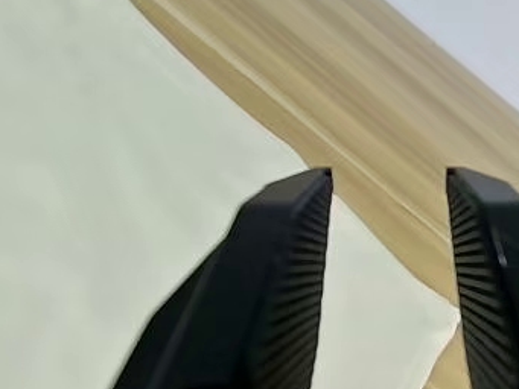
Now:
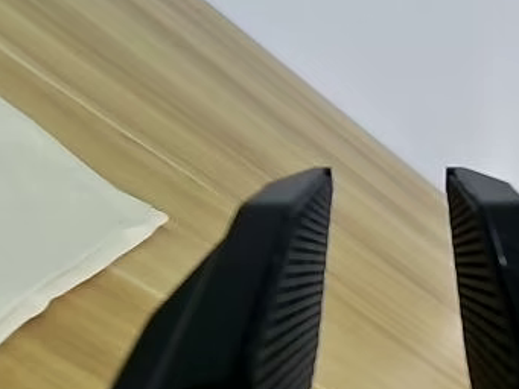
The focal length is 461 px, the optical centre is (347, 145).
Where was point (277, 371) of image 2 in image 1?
on the gripper
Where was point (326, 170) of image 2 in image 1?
on the gripper
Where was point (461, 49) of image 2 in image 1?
out of view
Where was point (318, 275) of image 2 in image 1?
on the gripper
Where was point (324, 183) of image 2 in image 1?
on the gripper
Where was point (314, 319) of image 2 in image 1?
on the gripper
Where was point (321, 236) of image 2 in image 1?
on the gripper
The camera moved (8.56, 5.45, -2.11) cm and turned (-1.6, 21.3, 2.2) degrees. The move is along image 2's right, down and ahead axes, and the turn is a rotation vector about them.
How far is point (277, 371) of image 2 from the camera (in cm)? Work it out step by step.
In image 1: it moves with the camera, so can't triangulate
Depth ~ 6.3 cm
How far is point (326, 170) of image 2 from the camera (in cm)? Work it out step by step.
In image 1: it moves with the camera, so can't triangulate
Depth ~ 9.2 cm
